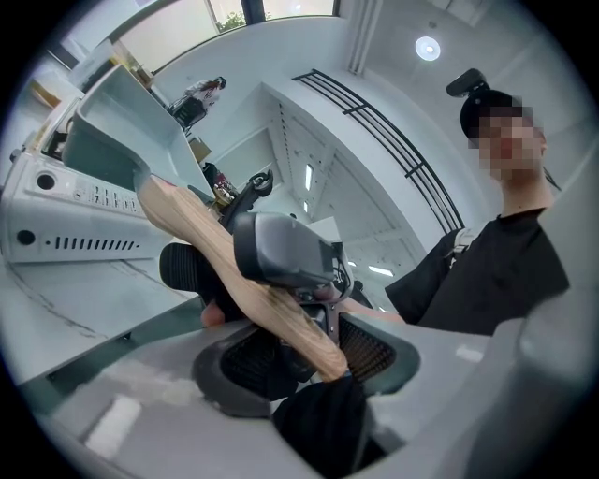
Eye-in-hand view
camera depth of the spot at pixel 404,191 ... 1761 mm
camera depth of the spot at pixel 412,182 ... 1840 mm
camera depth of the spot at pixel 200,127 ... 1986 mm
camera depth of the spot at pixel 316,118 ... 1816 mm
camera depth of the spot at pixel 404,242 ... 2210 mm
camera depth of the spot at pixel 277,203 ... 5994 mm
